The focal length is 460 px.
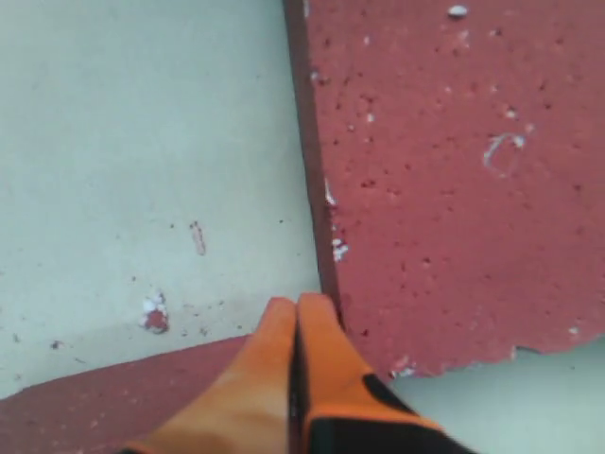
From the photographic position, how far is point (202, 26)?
149 millimetres

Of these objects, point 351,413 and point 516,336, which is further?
point 516,336

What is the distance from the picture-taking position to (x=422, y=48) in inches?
4.35

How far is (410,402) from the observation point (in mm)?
179

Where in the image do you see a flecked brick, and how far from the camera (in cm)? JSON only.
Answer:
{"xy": [454, 170], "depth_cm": 11.5}

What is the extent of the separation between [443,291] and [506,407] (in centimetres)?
9.4

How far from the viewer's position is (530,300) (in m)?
0.122

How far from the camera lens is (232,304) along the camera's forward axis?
0.545ft

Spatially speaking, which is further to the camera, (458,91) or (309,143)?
(309,143)

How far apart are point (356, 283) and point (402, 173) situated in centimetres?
3.0

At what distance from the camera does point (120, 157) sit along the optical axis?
154 millimetres

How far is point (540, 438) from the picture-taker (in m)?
0.186

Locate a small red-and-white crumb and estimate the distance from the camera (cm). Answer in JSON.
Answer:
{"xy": [153, 313], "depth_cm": 16.4}

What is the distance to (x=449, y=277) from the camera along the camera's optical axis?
120mm

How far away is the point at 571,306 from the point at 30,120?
0.549 feet

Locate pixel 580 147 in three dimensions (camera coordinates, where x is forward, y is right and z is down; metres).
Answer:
(0.116, 0.069, -0.015)

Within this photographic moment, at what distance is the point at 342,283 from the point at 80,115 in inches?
3.92

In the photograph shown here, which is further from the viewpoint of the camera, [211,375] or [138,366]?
[138,366]

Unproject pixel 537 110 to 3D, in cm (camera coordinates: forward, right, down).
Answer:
(11.4, 5.7, -2.3)
